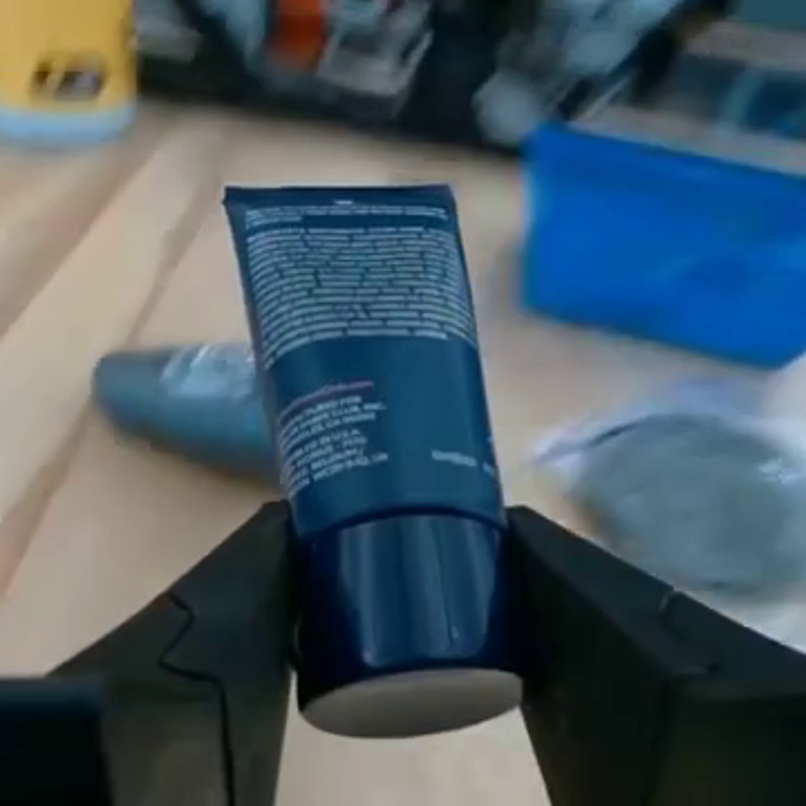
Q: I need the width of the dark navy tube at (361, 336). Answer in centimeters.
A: I'd estimate 2.8 cm.
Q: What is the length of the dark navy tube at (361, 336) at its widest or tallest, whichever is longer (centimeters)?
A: I'd say 7.8 cm.
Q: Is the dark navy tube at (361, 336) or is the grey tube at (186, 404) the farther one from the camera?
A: I think the grey tube.
